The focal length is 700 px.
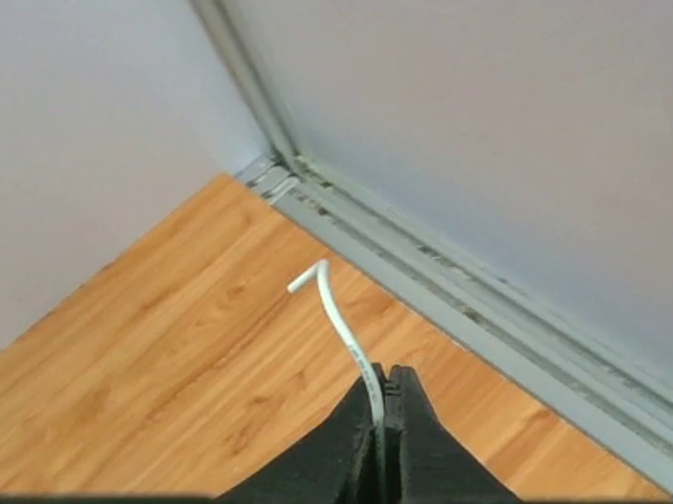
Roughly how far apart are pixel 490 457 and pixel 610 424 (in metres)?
0.090

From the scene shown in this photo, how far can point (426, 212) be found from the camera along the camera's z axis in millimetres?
641

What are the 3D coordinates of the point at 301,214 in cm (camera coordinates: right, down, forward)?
(-3.2, -3.7, 71.3)

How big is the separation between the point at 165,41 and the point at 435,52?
319 mm

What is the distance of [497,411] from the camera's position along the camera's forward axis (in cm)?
48.9

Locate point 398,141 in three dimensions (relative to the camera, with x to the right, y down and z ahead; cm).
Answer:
(5.3, -9.2, 58.3)

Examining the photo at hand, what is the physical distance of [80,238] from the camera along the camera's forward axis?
0.710 metres

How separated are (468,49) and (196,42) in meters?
0.352

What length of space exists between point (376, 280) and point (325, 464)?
20.88 inches

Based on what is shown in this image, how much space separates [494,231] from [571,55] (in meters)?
0.226

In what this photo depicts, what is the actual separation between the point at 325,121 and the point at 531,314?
0.869 feet

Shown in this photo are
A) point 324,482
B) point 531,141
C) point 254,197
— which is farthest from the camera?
point 254,197

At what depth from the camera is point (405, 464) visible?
0.088m

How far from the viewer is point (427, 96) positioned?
495 mm

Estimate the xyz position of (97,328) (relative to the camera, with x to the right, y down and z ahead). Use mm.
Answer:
(-222, 73, 682)

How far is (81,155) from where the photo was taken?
26.52 inches

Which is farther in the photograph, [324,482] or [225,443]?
[225,443]

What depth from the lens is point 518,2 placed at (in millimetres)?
358

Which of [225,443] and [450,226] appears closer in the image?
[225,443]

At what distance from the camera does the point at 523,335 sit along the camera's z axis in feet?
1.792

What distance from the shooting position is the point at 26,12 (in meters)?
0.595

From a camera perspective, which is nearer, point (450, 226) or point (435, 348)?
point (435, 348)

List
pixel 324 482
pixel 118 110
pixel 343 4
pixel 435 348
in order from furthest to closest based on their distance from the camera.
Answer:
pixel 118 110 > pixel 435 348 > pixel 343 4 > pixel 324 482
